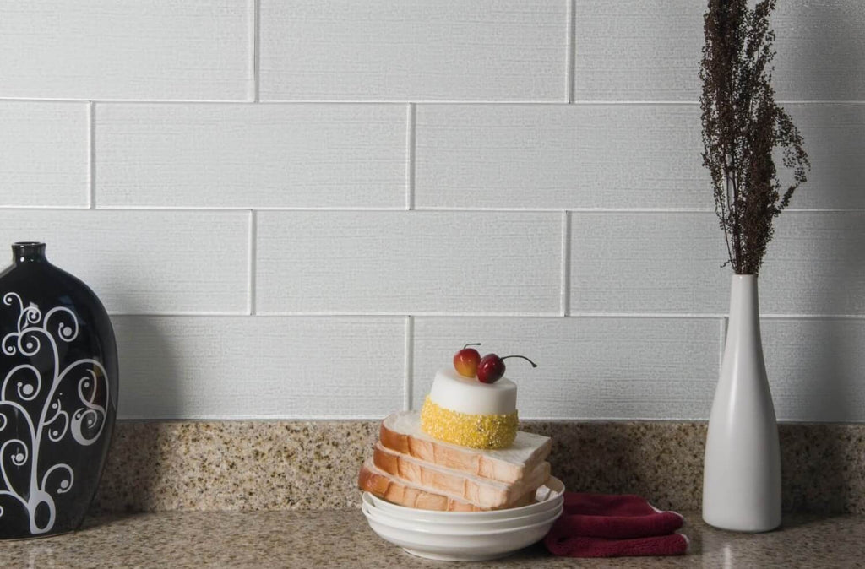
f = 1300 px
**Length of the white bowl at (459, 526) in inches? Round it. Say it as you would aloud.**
Six inches

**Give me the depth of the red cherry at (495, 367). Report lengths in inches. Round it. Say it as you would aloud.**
Forty-five inches

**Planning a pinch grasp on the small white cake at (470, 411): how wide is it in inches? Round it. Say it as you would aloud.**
Three inches

